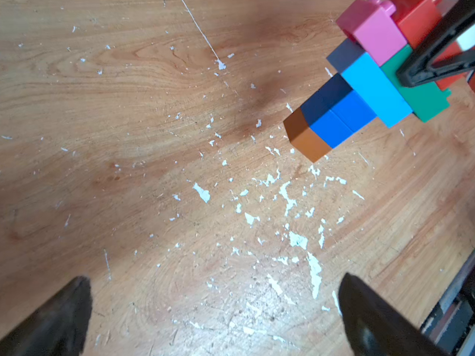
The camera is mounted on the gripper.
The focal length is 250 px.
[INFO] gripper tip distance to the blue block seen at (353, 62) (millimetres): 155
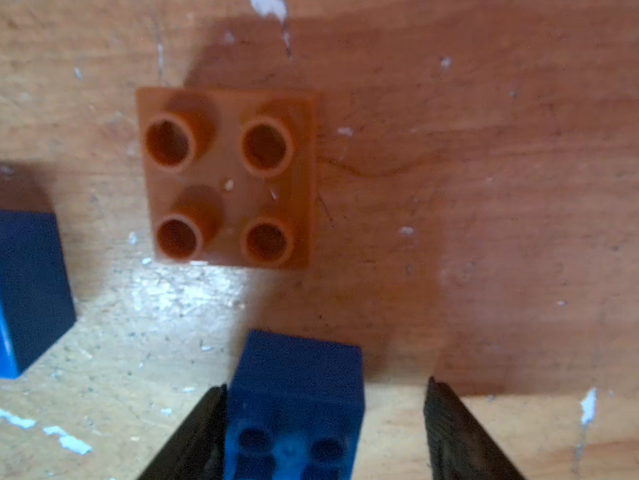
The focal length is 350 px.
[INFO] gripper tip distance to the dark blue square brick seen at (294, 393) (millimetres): 21
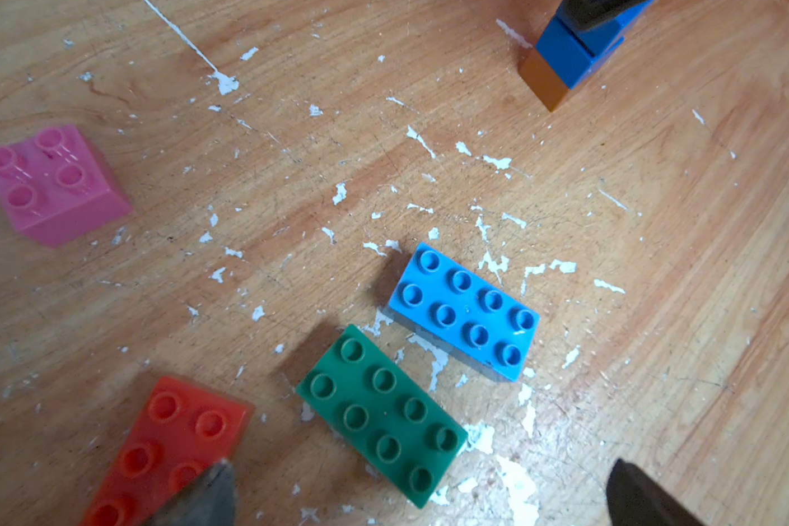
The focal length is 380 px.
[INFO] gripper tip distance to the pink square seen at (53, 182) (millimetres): 164
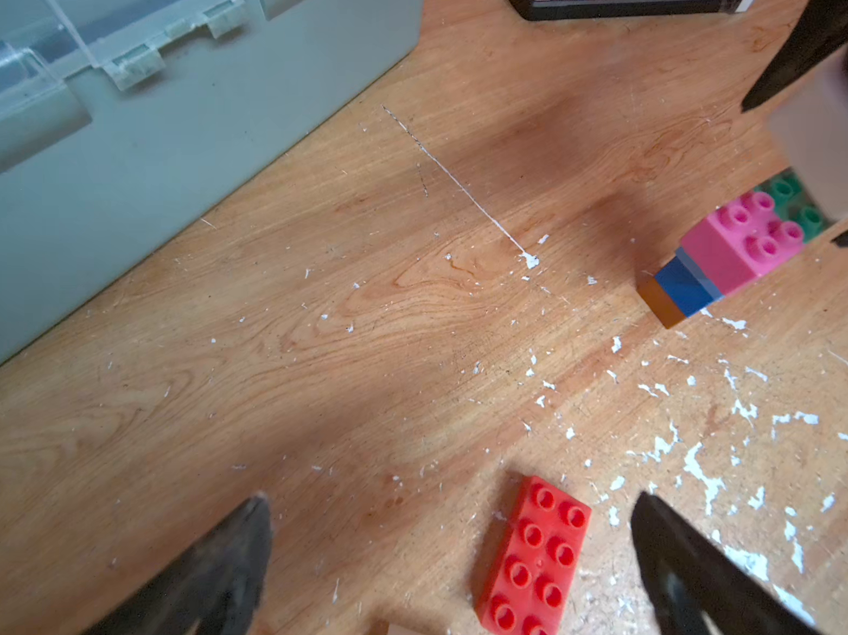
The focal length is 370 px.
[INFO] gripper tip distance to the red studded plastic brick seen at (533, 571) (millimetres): 105
